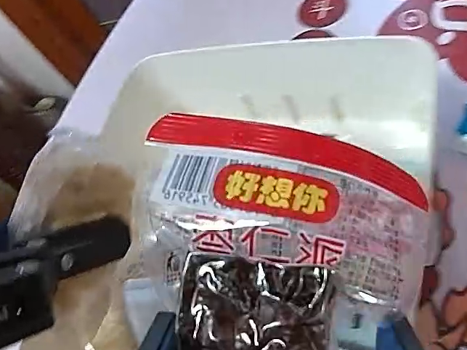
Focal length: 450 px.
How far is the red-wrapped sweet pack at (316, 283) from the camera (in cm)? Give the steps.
Real span ≈ 7.3 cm
Opposite edges: (143, 261), (416, 296)
Span in pixels = √((416 - 143)² + (296 - 261)²) = 275 px
Depth = focal length · real span / span in pixels = 450 · 7.3 / 275 = 11.9 cm
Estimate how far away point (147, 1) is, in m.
0.567
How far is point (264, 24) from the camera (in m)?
0.453
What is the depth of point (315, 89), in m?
0.333
